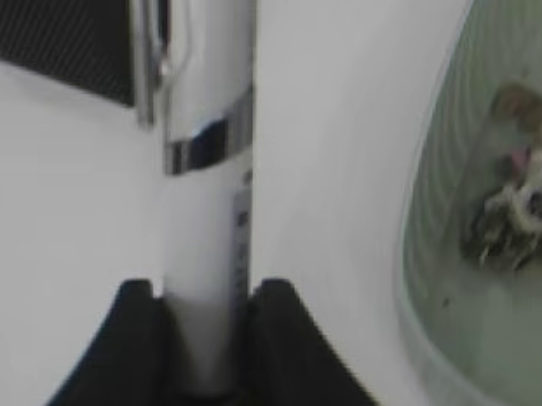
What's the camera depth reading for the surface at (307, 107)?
The range from the camera to the surface at (307, 107) is 0.338m.
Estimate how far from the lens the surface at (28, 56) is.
The depth of the surface at (28, 56) is 0.336m.
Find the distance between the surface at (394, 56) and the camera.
Relative to the camera, the surface at (394, 56) sits at a depth of 0.344m.
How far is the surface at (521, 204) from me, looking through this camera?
The camera's distance to the surface at (521, 204) comes out to 0.279m.
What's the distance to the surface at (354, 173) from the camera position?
The camera's distance to the surface at (354, 173) comes out to 0.326m.
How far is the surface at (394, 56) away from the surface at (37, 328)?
The surface at (37, 328) lies at a distance from the surface at (394, 56) of about 0.173m.
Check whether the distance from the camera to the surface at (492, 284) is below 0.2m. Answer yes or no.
No.
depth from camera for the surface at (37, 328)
In this image, the depth of the surface at (37, 328) is roughly 0.310m.
